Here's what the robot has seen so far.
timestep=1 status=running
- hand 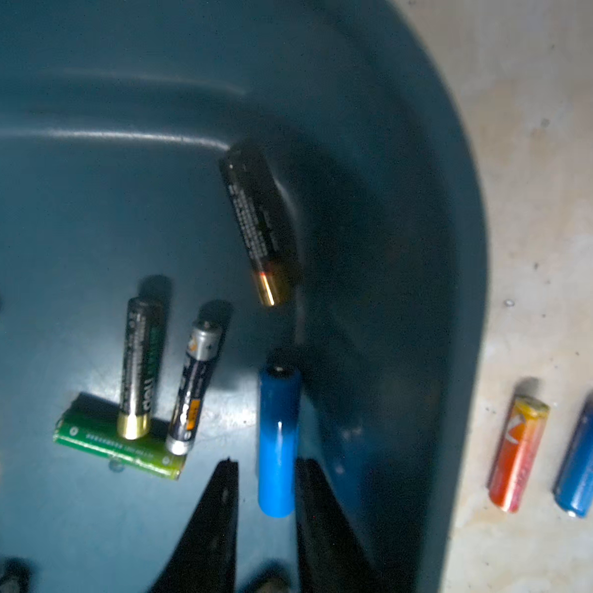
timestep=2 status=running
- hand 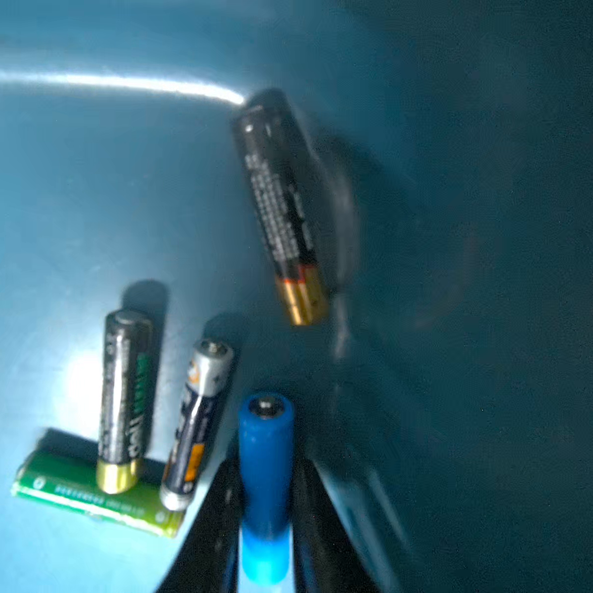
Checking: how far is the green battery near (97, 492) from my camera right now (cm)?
Around 8.5 cm.

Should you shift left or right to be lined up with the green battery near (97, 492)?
Left.

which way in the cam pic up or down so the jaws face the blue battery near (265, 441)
Up.

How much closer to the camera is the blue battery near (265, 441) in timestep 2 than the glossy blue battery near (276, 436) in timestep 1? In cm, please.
3.4 cm.

